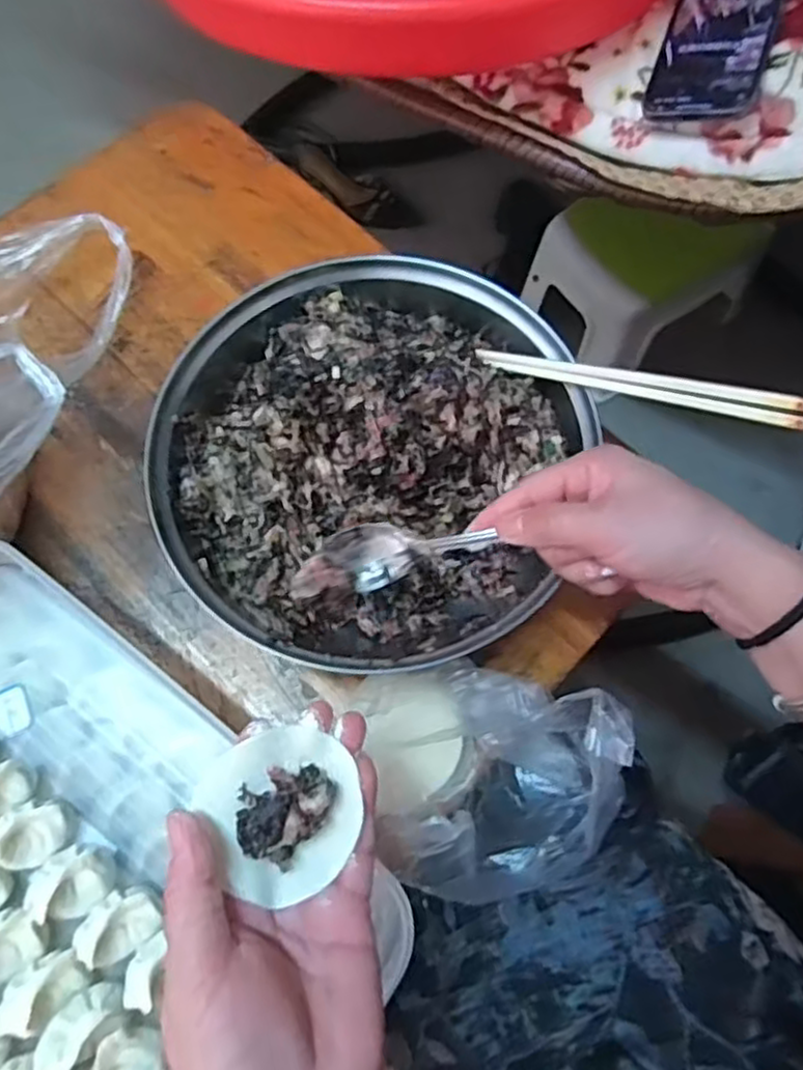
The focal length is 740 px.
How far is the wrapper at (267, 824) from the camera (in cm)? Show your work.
Opposite edges: (248, 736), (322, 891)
True size ~ 7.3 cm
Size in the image = sqrt((322 - 248)**2 + (891 - 736)**2) = 172 px
Depth = focal length * true size / size in the image = 740 * 7.3 / 172 = 31.4 cm
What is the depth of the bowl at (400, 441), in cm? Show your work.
Opposite edges: (144, 443), (602, 441)
True size ~ 29.7 cm
Size in the image = sqrt((602 - 144)**2 + (443 - 441)**2) = 458 px
Depth = focal length * true size / size in the image = 740 * 29.7 / 458 = 48.0 cm
